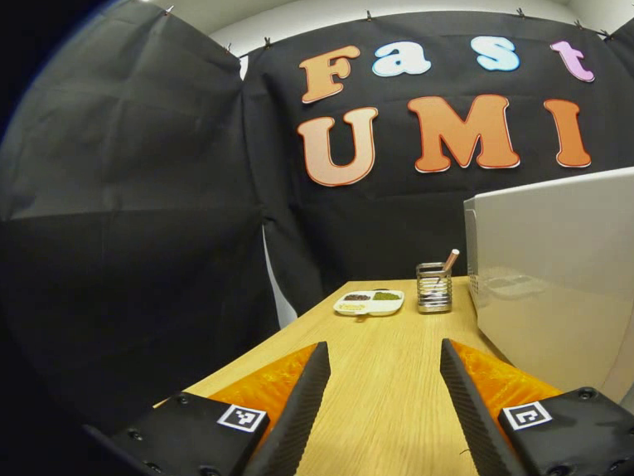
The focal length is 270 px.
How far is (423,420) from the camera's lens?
0.677ft

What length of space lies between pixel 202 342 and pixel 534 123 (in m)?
1.390

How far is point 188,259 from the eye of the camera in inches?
29.11

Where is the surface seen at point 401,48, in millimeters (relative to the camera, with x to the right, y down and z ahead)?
(281, -868, 768)

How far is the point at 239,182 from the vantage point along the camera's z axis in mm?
974

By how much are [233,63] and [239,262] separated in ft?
3.437

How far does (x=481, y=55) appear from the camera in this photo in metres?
0.637

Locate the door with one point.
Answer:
(588,262)

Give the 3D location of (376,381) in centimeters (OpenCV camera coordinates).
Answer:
(7.0, 22.6, 30.9)

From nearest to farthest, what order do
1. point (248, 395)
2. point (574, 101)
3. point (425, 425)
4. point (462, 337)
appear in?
point (248, 395) < point (425, 425) < point (462, 337) < point (574, 101)

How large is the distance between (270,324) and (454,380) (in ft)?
3.321

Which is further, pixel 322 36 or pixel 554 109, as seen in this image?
pixel 322 36

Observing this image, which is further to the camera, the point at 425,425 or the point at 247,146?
the point at 247,146

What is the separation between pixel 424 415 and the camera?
21.5 cm

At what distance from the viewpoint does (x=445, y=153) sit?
75.9 centimetres

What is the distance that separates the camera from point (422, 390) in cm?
26.6

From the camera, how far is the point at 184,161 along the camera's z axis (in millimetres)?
757

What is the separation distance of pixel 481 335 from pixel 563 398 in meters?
0.402
